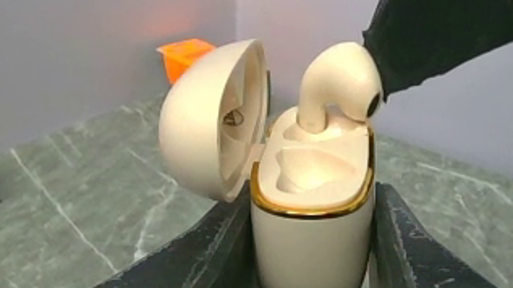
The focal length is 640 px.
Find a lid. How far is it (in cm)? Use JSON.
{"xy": [216, 107], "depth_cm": 10.9}
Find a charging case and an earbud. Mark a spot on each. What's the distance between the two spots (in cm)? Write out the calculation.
Charging case: at (309, 180), depth ≈ 12.0 cm
Earbud: at (342, 76), depth ≈ 13.2 cm
Difference in the image plane ≈ 2.1 cm
Depth difference = 13.2 - 12.0 = 1.2 cm
Total distance = sqrt(difference in the image plane^2 + depth difference^2) = sqrt(2.1^2 + 1.2^2) = 2.4 cm
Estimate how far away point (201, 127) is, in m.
0.107
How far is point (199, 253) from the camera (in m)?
0.099
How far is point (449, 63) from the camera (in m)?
0.154
